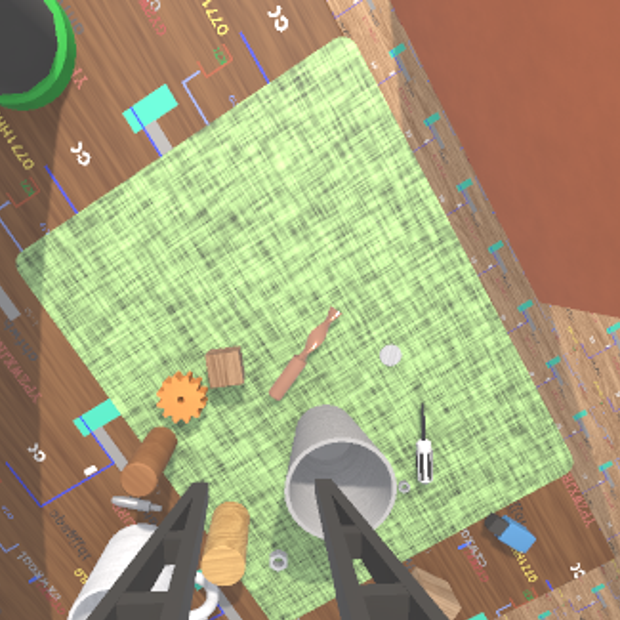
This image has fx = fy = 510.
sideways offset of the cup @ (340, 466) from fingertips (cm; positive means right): +6.9
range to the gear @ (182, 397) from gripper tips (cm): 30.9
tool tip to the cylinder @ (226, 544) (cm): 28.0
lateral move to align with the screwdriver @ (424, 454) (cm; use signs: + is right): +14.3
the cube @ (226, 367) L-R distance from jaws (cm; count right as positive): -2.7
